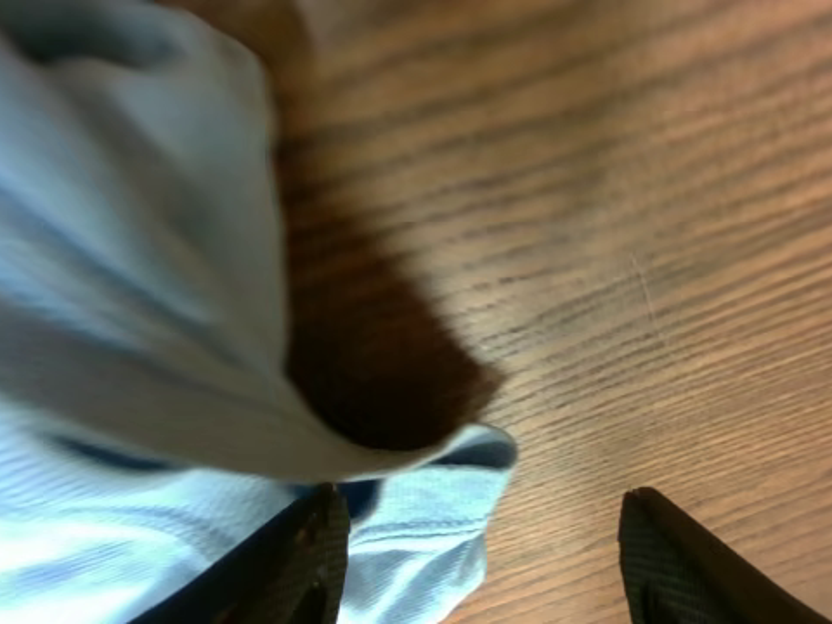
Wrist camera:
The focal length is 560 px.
**Question:** Left or right: where is the blue cloth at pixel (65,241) relative to the jaws?
**Answer:** Left, that's it.

**Question:** How far forward is the blue cloth, measured from the fingertips along where the gripper points?
**Answer:** 17 mm or so.

